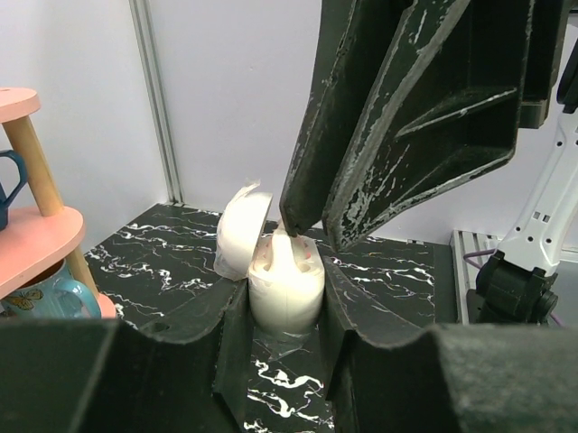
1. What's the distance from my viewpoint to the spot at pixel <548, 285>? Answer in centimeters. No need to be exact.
about 43cm
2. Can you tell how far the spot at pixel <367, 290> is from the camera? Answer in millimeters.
about 633mm
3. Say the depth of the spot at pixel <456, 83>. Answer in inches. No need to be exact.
about 5in
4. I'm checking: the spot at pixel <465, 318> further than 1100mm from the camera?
no
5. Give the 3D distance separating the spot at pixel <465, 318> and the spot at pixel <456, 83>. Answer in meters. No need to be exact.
about 0.54m
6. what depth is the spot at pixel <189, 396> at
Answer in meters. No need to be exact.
about 0.06m
